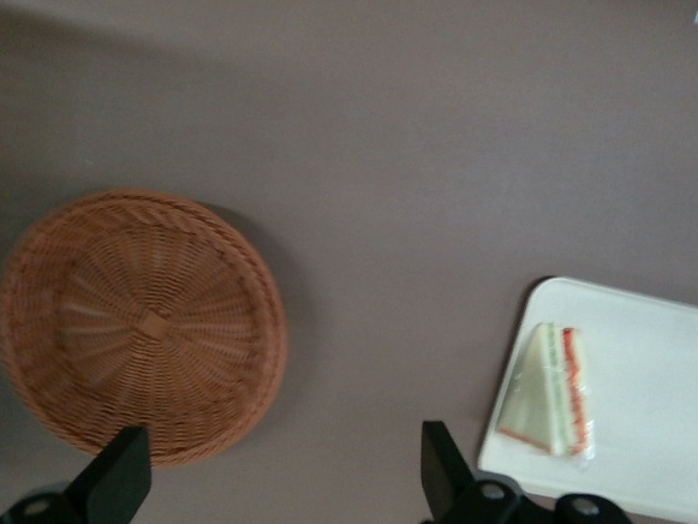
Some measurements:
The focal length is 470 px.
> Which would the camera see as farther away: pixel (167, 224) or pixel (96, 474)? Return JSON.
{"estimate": "pixel (167, 224)"}
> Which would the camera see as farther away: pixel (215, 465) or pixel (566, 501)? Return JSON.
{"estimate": "pixel (215, 465)"}
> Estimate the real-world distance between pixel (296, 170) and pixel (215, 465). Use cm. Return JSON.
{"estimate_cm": 36.2}
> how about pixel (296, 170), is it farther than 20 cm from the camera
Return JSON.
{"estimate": true}
